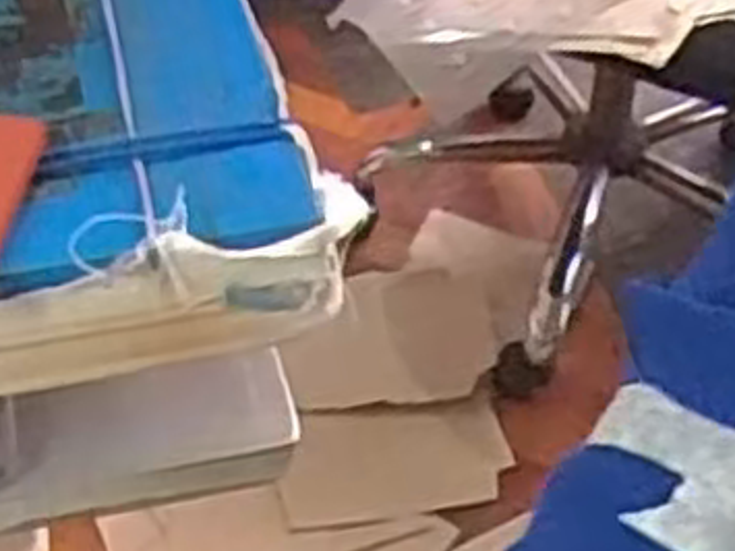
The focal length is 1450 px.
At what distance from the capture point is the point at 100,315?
449 mm

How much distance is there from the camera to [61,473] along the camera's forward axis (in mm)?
546

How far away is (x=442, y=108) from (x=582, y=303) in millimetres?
457

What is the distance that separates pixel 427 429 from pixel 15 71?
127.0cm

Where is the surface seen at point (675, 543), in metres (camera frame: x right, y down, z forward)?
(0.070, 0.061, 0.352)

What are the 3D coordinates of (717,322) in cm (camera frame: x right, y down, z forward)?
(8.1, 1.0, 35.3)

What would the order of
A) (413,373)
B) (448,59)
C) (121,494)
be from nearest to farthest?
(121,494) → (448,59) → (413,373)

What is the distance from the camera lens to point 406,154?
6.509ft

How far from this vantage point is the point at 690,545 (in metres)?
0.35

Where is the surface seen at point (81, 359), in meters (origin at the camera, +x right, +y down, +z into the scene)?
(-0.091, 0.027, 0.460)

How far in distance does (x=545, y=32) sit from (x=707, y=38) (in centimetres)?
15.3

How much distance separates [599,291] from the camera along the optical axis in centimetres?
185.4

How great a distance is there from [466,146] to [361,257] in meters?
0.22

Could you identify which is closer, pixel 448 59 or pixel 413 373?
pixel 448 59

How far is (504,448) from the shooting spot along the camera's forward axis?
1733 mm

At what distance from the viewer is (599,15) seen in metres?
1.46

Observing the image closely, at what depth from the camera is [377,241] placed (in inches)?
77.03

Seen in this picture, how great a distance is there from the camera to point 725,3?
1.47 metres

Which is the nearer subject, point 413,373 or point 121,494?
point 121,494

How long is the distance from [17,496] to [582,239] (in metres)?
1.42

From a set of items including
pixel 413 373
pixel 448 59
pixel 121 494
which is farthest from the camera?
pixel 413 373

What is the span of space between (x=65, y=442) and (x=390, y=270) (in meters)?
1.38
